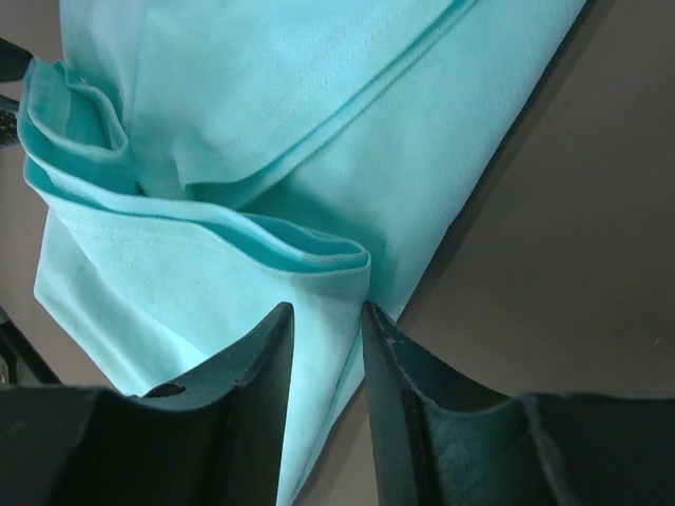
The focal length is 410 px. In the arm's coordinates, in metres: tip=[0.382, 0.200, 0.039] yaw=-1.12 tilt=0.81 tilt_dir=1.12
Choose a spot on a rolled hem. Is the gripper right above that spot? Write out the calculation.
Rolled hem: at (265, 249)
Spot straight below the gripper: (331, 310)
Gap right in the image ≈ -0.024 m
Gap up in the image ≈ 0.021 m
Image right, in the arm's axes = (cos(yaw), sin(yaw)) = (cos(-1.12), sin(-1.12)) = (0.436, -0.900)
Image up, in the arm's axes = (-sin(yaw), cos(yaw)) = (0.900, 0.436)
Move = gap right × image right + gap up × image up = -0.024 × (0.436, -0.900) + 0.021 × (0.900, 0.436) = (0.008, 0.031) m
New position = tip + move = (0.382, 0.200) + (0.008, 0.031) = (0.390, 0.231) m
Length of the move = √(0.008² + 0.031²) = 0.032 m
Lined up (within 0.02 m)? 0.032 ≥ 0.02, so no
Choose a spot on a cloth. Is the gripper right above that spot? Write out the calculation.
Cloth: at (265, 95)
Spot straight below the gripper: (331, 310)
Gap right in the image ≈ -0.038 m
Gap up in the image ≈ 0.076 m
Image right, in the arm's axes = (cos(yaw), sin(yaw)) = (cos(-1.12), sin(-1.12)) = (0.436, -0.900)
Image up, in the arm's axes = (-sin(yaw), cos(yaw)) = (0.900, 0.436)
Move = gap right × image right + gap up × image up = -0.038 × (0.436, -0.900) + 0.076 × (0.900, 0.436) = (0.052, 0.067) m
New position = tip + move = (0.382, 0.200) + (0.052, 0.067) = (0.434, 0.267) m
Length of the move = √(0.052² + 0.067²) = 0.085 m
Lined up (within 0.02 m)? 0.085 ≥ 0.02, so no
